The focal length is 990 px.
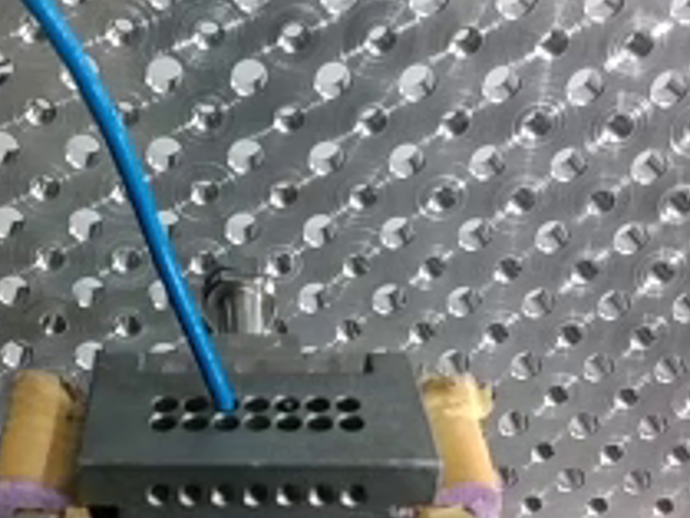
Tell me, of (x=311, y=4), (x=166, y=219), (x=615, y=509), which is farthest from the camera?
(x=615, y=509)

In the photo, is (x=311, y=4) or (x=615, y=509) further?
(x=615, y=509)

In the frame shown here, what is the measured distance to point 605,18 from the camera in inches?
9.40

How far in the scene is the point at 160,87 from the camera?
0.768 feet

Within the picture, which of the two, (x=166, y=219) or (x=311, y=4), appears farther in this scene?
(x=166, y=219)

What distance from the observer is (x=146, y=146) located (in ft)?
0.786

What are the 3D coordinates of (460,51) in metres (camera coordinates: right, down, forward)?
(0.027, -0.049, 0.239)

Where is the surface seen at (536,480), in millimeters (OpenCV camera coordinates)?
(56, 66, 304)

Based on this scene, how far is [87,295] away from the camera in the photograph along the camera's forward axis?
25.9 cm

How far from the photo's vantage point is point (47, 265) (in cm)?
25.3

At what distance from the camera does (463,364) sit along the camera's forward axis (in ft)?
0.929

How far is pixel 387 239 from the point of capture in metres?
0.261

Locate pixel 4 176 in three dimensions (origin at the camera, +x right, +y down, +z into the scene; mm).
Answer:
(-84, -21, 239)

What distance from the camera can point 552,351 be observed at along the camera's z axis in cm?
28.3

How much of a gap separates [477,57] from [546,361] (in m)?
0.091

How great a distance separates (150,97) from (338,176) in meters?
0.051

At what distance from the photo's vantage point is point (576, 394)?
0.953 feet

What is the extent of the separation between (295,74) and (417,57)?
1.14 inches

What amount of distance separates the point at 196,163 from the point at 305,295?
48mm

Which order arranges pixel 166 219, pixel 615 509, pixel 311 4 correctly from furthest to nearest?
pixel 615 509, pixel 166 219, pixel 311 4

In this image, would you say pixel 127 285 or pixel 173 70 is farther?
pixel 127 285
